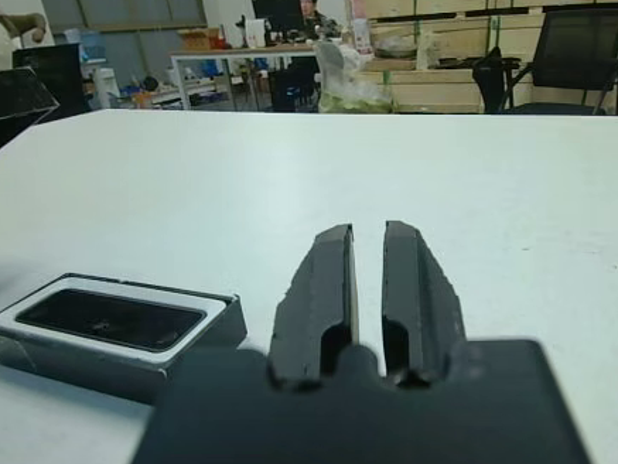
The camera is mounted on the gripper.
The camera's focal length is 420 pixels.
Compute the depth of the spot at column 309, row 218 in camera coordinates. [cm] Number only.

33

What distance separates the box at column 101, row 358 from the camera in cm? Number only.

18

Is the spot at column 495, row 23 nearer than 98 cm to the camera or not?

nope

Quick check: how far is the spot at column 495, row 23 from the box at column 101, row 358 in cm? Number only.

269

